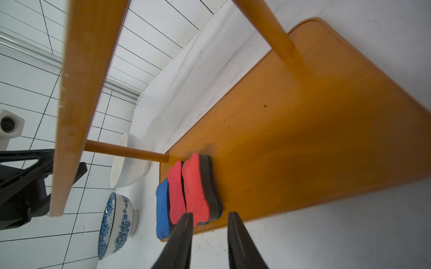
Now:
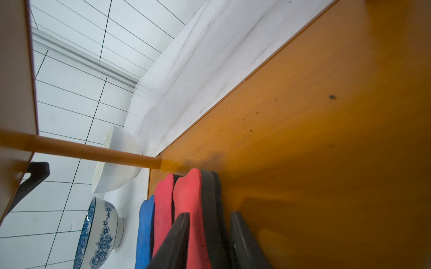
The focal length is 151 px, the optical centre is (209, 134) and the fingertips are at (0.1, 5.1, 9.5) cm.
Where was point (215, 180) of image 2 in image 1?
[208, 160]
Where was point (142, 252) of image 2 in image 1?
[162, 215]
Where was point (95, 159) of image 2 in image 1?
[123, 155]
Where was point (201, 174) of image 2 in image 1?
[200, 156]
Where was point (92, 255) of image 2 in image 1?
[116, 236]
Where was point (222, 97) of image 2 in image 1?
[211, 107]
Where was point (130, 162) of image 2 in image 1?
[147, 157]
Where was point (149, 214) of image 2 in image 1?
[164, 190]
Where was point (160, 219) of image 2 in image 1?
[173, 191]
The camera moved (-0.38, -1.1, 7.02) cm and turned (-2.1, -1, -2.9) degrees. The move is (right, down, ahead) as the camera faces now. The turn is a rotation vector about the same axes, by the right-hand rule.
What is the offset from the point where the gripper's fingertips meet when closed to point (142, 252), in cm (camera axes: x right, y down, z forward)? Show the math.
Same point in image 1: (162, 215)
Lens distortion: small
Without the rotation = (162, 215) rotated by (2.1, 1, 2.9) degrees = (162, 205)
Parallax in y = 205 - 252 = -47 px
Pixels from centre = 205 - 134 = 71 px
Depth = (focal length * move down - pixels from centre * move ahead) / parallax = (151 * (-1.1) - 71 * 7.02) / (-47) = (-166.1 - 498.42) / (-47) = -664.52 / (-47) = 14.1 cm
Right of the camera ≈ -6.2 cm
Down from the camera ≈ 10.3 cm
From the fingertips = (right, down, depth) - fingertips = (-6.2, 10.3, 14.1) - (0.1, 5.1, 9.5) = (-6.3, 5.2, 4.6) cm
Would the fingertips close on that exact spot? no
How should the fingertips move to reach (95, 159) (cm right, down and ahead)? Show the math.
Same point in image 1: (123, 155)
Lens distortion: small
Without the rotation = (123, 155) rotated by (2.1, 1, 2.9) degrees = (126, 145)
Parallax in x = 126 - 95 = 31 px
Pixels from centre = 126 - 209 = -83 px
Depth = (focal length * move right - pixels from centre * move ahead) / parallax = (151 * (-0.38) - (-83) * 7.02) / 31 = (-57.38 - (-582.66)) / 31 = 525.28 / 31 = 16.9 cm
Right of the camera ≈ -12.8 cm
Down from the camera ≈ 2.6 cm
From the fingertips = (right, down, depth) - fingertips = (-12.8, 2.6, 16.9) - (0.1, 5.1, 9.5) = (-12.9, -2.5, 7.4) cm
Would the fingertips close on that exact spot? no
